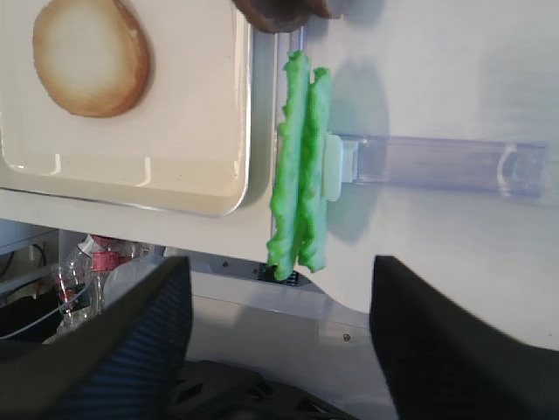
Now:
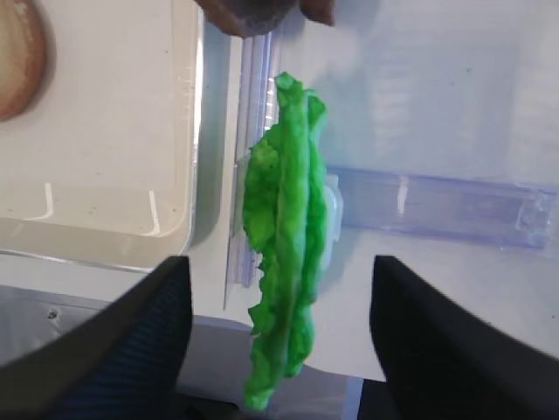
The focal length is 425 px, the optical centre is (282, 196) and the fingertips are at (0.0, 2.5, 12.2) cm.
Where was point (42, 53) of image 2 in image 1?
[146, 64]
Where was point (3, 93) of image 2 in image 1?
[121, 91]
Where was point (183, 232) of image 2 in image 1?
[240, 192]
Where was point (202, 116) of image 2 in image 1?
[252, 103]
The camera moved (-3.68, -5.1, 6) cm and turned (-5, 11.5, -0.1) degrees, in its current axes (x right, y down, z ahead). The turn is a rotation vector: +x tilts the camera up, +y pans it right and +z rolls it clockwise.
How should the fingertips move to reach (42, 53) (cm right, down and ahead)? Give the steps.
Match in image 1: (146, 64)
Lens distortion: small
With the camera's turn undone = (146, 64) rotated by (5, -11.5, 0.1) degrees = (38, 7)
Shift in y = 7 − 53 = -46 px
Pixels from centre = 7 − 196 = -189 px
Depth = (focal length × move down − pixels from centre × move ahead) ÷ shift = (425 × (-5.1) − (-189) × 6) ÷ (-46) = (-2167.5 − (-1134)) ÷ (-46) = -1033.5 ÷ (-46) = 22.5 cm
Right of the camera ≈ -12.5 cm
Down from the camera ≈ -7.5 cm
From the fingertips = (right, down, depth) − fingertips = (-12.5, -7.5, 22.5) − (0.0, 2.5, 12.2) = (-12.5, -10.0, 10.3) cm
Between the fingers? no
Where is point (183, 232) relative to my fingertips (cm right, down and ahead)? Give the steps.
Match in image 1: (240, 192)
Lens distortion: small
With the camera's turn undone = (240, 192) rotated by (5, -11.5, 0.1) degrees = (150, 154)
Shift in y = 154 − 232 = -78 px
Pixels from centre = 154 − 196 = -42 px
Depth = (focal length × move down − pixels from centre × move ahead) ÷ shift = (425 × (-5.1) − (-42) × 6) ÷ (-78) = (-2167.5 − (-252)) ÷ (-78) = -1915.5 ÷ (-78) = 24.6 cm
Right of the camera = (x − centre x) × depth ÷ focal length = (183 − 282) × 24.6 ÷ 425 = -5.7 cm
Down from the camera = (y − centre y) × depth ÷ focal length = (232 − 196) × 24.6 ÷ 425 = 2.1 cm
From the fingertips = (right, down, depth) − fingertips = (-5.7, 2.1, 24.6) − (0.0, 2.5, 12.2) = (-5.7, -0.4, 12.4) cm
Between the fingers? no
